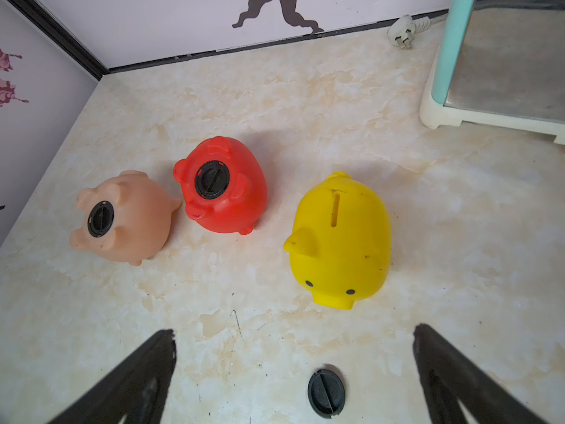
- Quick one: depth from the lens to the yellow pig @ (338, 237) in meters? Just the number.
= 0.205
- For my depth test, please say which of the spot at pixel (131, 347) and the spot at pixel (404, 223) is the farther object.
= spot at pixel (131, 347)
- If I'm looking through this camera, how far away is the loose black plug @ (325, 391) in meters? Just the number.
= 0.255
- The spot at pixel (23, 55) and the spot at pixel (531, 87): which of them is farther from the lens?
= spot at pixel (23, 55)
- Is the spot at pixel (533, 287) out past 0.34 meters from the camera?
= no
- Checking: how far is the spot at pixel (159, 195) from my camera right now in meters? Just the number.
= 0.362
